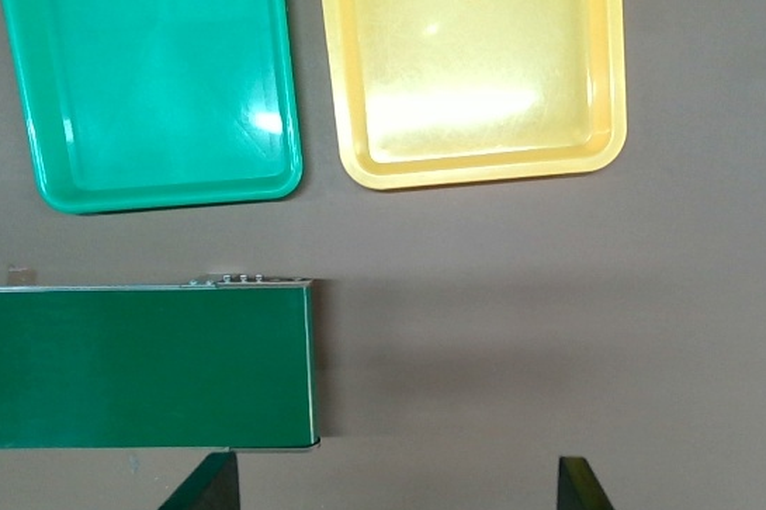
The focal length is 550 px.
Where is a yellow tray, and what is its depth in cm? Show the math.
Position in the image: (474, 44)
Endpoints: (330, 62), (623, 49)
Size in pixels = √((623 − 330)² + (62 − 49)²) = 293 px
Physical size ≈ 26.7 cm
Depth = focal length × physical size / size in pixels = 550 × 26.7 / 293 = 50.1 cm
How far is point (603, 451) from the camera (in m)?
0.572
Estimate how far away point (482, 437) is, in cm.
57.0
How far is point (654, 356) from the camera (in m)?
0.556
